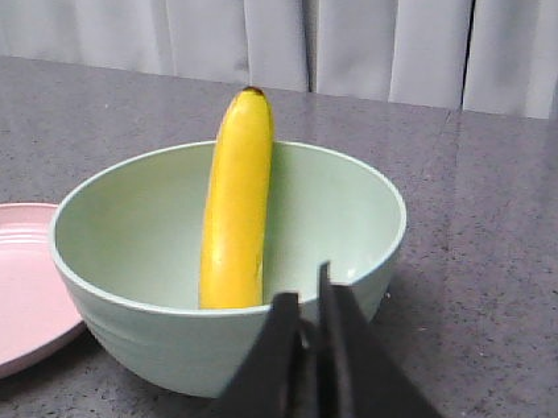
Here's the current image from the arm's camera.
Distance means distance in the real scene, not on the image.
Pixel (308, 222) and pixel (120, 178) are 13.0 centimeters apart.
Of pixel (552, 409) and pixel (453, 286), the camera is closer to pixel (552, 409).
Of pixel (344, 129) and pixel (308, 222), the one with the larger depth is pixel (344, 129).
